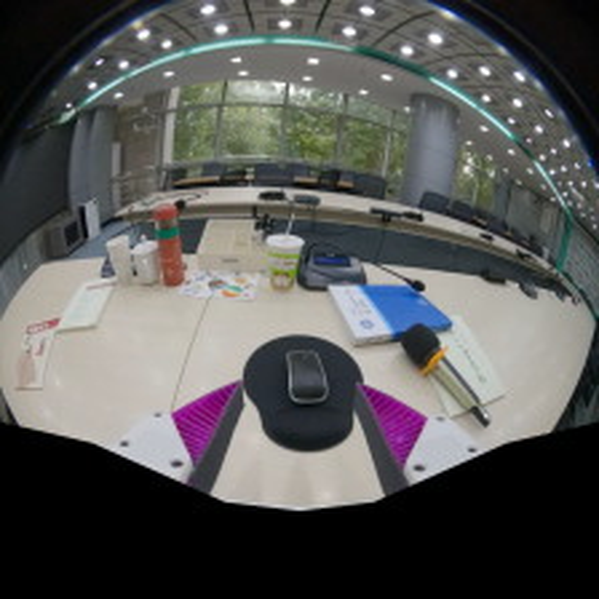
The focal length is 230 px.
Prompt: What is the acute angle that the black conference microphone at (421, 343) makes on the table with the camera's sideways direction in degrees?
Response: 58

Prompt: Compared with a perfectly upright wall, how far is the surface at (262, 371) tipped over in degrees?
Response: 89

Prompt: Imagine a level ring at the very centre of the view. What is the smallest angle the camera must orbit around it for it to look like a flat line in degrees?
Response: 34

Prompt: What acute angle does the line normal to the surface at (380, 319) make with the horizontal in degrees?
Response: 88

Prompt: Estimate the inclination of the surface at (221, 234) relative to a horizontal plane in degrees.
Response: 29

